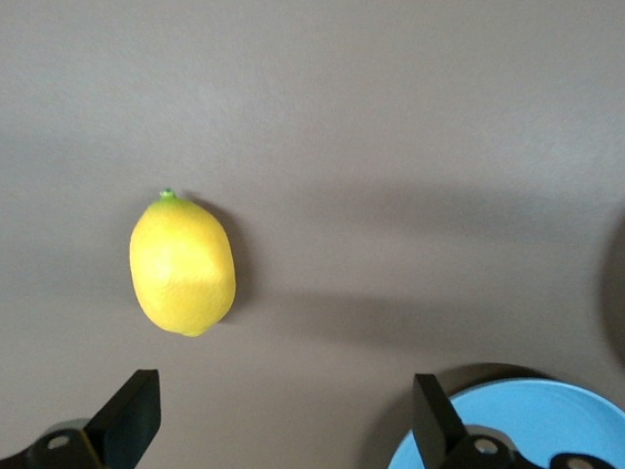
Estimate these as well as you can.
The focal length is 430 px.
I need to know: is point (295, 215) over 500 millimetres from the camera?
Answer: Nope.
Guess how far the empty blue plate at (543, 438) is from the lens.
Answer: Approximately 311 millimetres.
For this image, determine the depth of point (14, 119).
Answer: Approximately 291 millimetres.
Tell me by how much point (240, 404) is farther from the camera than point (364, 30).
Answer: Approximately 49 millimetres.
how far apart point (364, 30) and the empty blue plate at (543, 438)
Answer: Approximately 313 millimetres.
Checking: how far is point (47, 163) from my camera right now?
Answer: Approximately 296 millimetres.
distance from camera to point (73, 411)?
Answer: Approximately 329 millimetres.
